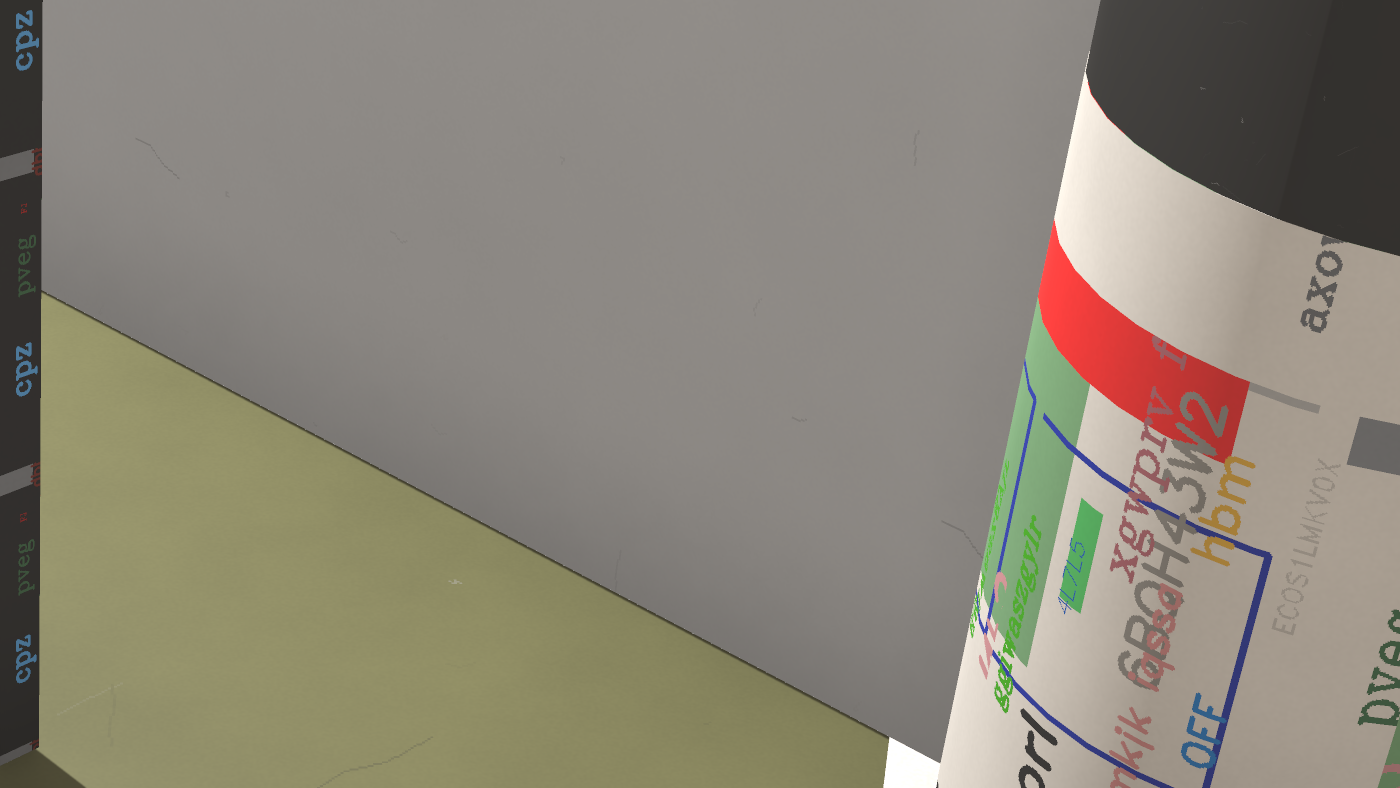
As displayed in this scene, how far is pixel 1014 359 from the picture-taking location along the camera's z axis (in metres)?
0.433

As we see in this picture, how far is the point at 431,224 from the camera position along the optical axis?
504 mm

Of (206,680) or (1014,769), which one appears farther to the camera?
(206,680)

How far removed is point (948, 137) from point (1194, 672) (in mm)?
119

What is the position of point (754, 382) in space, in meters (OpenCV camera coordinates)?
(0.010, -0.002, 0.468)

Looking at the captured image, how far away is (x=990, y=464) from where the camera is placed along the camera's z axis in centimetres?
44.2

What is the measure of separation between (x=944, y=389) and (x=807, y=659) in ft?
0.217

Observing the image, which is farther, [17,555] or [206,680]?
[206,680]

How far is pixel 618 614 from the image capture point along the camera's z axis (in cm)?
50.1

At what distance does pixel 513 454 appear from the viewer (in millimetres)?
511

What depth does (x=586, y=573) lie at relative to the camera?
509 millimetres

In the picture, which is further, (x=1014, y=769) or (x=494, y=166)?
(x=494, y=166)

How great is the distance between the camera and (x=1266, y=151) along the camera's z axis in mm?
309

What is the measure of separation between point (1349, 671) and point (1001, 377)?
11.5 cm

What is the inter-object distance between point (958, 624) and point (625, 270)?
8.8 centimetres

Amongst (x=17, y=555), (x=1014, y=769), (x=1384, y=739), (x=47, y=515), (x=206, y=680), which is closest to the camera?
(x=1384, y=739)

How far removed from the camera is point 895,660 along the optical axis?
0.469m

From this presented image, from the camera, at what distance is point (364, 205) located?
1.683 feet

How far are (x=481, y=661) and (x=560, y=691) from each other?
0.053 ft

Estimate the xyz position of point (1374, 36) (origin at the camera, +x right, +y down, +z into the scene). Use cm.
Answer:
(7.6, -4.0, 29.6)

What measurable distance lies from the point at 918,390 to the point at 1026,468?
0.089 metres

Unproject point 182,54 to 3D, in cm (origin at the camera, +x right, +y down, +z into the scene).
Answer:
(-10.4, -6.8, 53.0)

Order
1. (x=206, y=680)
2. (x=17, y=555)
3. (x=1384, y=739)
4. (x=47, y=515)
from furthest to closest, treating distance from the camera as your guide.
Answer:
(x=47, y=515) → (x=206, y=680) → (x=17, y=555) → (x=1384, y=739)
